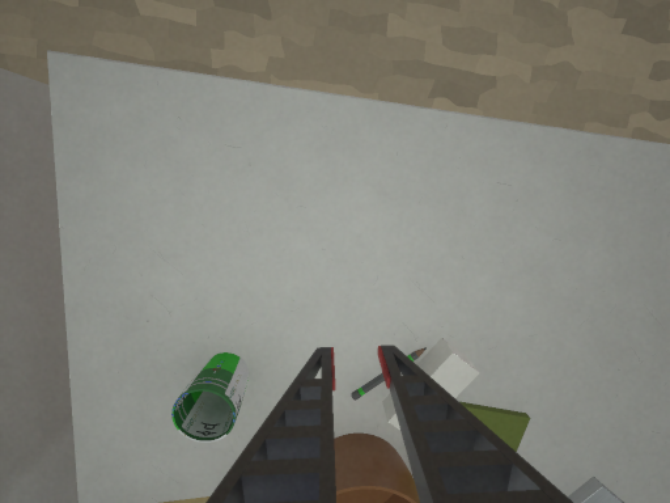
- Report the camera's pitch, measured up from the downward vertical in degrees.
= 13
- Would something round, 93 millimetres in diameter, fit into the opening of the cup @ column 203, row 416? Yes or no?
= no
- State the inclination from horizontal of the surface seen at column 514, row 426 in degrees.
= 0
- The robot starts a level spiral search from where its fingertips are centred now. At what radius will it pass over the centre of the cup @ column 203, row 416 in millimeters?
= 184
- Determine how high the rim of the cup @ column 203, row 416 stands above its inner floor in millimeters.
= 62
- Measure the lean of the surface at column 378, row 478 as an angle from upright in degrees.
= 1
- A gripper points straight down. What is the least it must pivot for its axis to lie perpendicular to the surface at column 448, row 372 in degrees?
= 0
